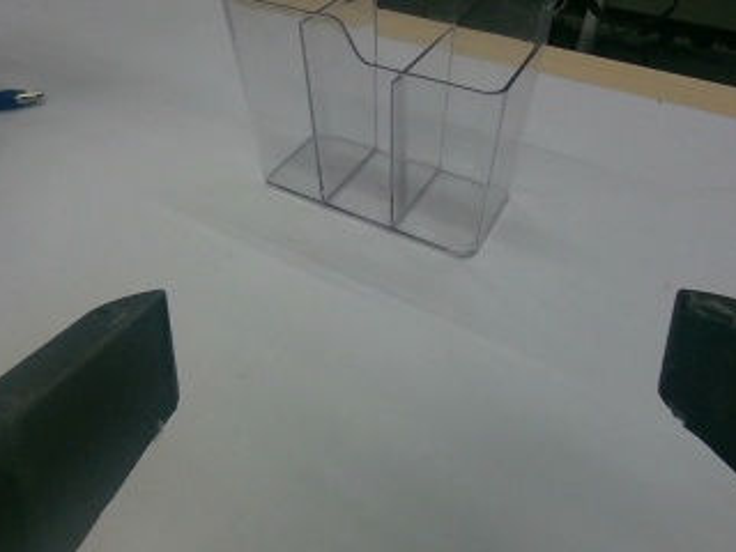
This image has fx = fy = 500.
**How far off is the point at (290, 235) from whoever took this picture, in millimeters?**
Approx. 254 mm

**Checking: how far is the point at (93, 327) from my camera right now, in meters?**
Approx. 0.071 m

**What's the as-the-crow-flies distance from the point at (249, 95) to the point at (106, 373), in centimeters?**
Approx. 20.6 cm

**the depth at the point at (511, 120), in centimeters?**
Approx. 20.0 cm

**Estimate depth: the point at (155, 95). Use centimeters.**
Approx. 35.1 cm

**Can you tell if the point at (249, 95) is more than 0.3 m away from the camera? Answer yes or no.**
No

